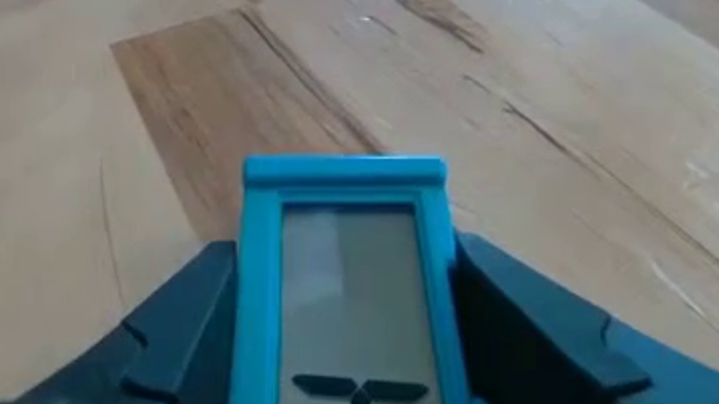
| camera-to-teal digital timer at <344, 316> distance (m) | 0.095 |
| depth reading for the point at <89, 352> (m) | 0.067 |
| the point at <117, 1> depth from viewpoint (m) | 0.145 |
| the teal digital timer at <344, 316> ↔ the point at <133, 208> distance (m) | 0.041 |
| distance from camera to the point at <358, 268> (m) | 0.100 |
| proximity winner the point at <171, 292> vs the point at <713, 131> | point at <171, 292> |
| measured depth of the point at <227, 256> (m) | 0.097 |
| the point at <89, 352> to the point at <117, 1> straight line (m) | 0.105 |
